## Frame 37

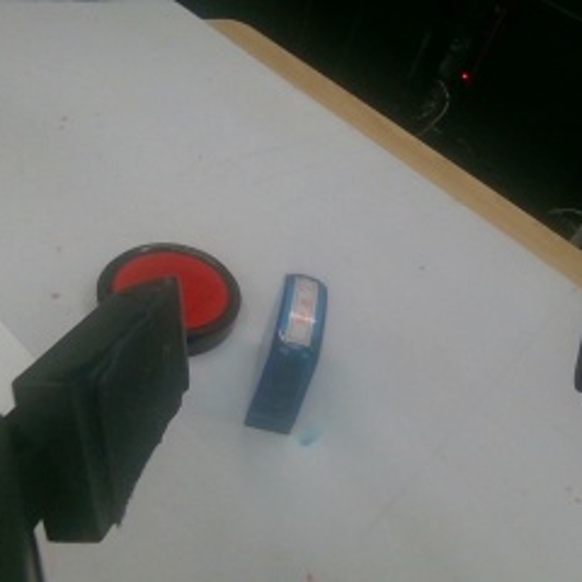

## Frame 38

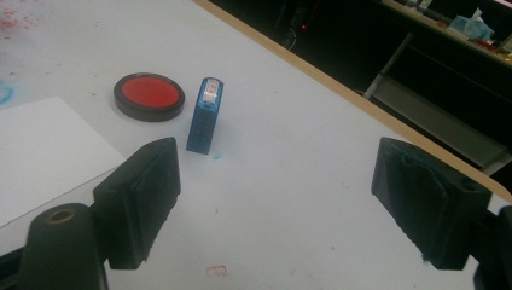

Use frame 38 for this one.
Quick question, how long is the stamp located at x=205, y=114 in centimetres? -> 6.9 centimetres
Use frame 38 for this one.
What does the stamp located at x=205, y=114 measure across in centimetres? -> 2.0 centimetres
